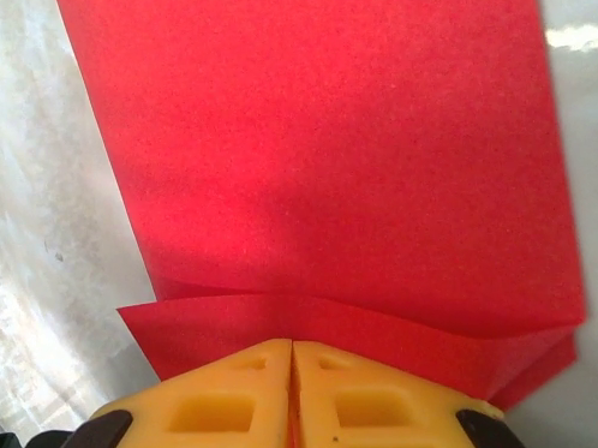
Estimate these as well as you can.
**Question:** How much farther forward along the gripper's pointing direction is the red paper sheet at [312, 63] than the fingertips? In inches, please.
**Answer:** 0.2

